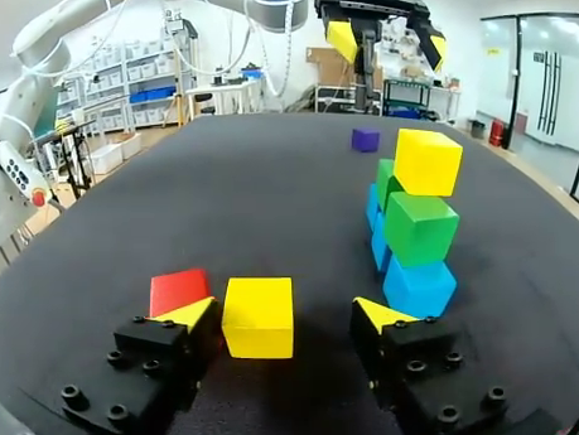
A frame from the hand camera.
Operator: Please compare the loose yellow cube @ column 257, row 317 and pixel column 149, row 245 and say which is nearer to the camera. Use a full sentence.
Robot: Between the loose yellow cube @ column 257, row 317 and pixel column 149, row 245, the one that comes first in depth is the loose yellow cube @ column 257, row 317.
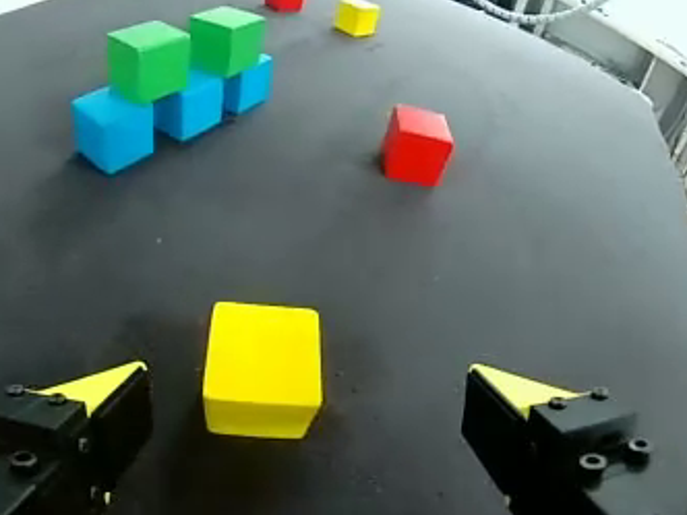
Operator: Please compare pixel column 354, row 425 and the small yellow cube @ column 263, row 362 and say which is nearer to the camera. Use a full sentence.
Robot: Between pixel column 354, row 425 and the small yellow cube @ column 263, row 362, the one that comes first in depth is the small yellow cube @ column 263, row 362.
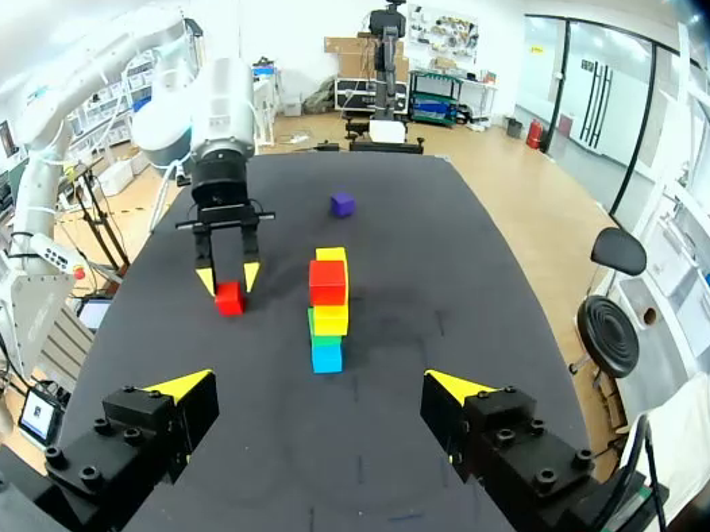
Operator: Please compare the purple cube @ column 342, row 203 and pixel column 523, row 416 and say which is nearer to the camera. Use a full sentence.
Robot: Between the purple cube @ column 342, row 203 and pixel column 523, row 416, the one that comes first in depth is pixel column 523, row 416.
